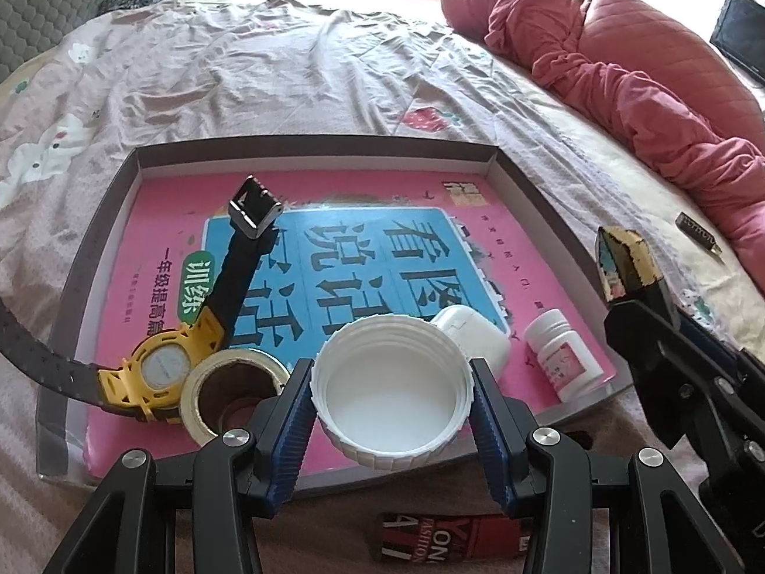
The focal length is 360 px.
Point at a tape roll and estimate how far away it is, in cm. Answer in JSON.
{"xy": [229, 391], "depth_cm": 12.8}
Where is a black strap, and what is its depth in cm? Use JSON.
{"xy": [158, 371], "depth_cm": 12.5}
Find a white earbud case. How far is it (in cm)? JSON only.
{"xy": [474, 335], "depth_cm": 16.7}
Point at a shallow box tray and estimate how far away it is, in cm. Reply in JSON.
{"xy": [542, 201], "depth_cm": 25.8}
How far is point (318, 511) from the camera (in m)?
0.123
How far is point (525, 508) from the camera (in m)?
0.064
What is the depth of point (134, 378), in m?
0.118
